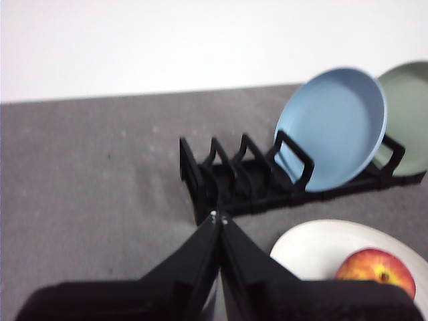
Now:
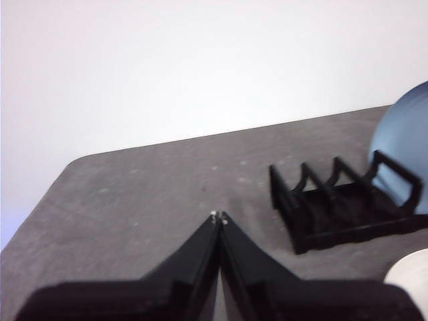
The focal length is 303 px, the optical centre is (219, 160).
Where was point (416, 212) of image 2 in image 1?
[306, 189]
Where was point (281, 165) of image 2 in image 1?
[193, 136]
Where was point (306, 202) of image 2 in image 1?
[213, 175]
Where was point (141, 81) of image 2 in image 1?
[38, 23]
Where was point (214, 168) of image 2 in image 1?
[123, 133]
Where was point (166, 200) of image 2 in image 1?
[64, 166]
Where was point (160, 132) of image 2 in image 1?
[61, 87]
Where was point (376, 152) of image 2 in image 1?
[279, 132]
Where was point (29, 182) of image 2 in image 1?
out of view
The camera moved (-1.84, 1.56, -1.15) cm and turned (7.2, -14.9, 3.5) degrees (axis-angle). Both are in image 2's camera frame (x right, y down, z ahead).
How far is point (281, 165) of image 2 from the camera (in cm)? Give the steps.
Same point in image 1: (193, 136)
Lens distortion: small
Corrected for the turn = (193, 136) rotated by (-7.2, 14.9, -3.5) degrees = (272, 173)
Disparity in x = 272 − 281 = -9 px, too small to triangulate
Estimated depth ≈ 63.2 cm
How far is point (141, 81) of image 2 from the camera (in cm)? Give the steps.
Same point in image 1: (38, 23)
Lens distortion: small
Corrected for the turn = (38, 23) rotated by (-7.2, 14.9, -3.5) degrees = (132, 86)
Disparity in x = 132 − 141 = -9 px, too small to triangulate
Estimated depth ≈ 75.5 cm
